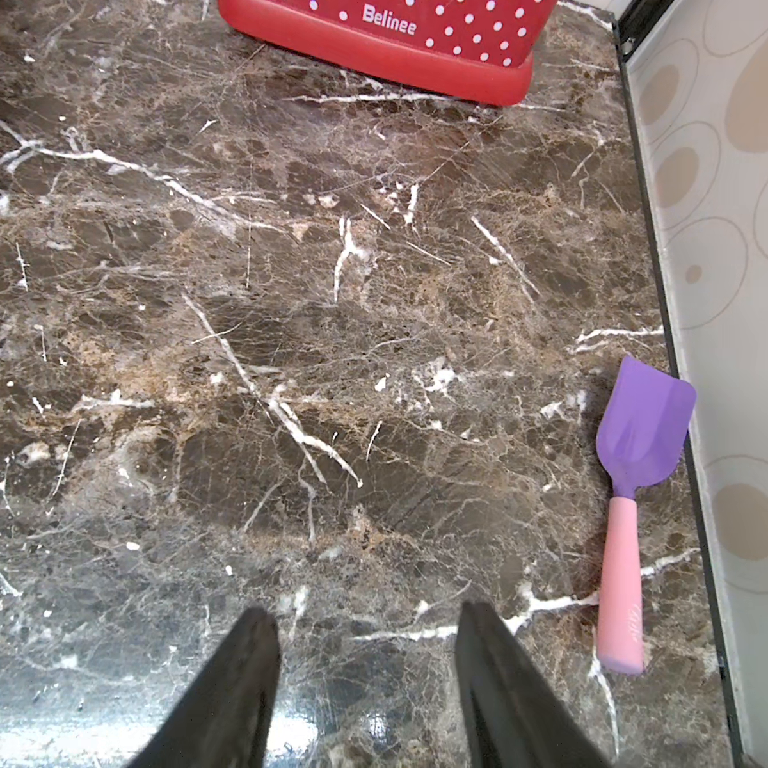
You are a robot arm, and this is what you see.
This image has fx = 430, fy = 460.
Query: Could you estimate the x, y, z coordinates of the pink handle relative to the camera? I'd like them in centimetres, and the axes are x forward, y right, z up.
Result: (26.5, 15.5, -14.6)
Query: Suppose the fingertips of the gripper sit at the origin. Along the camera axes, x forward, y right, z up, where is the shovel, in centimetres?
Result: (22.4, 20.6, 2.2)
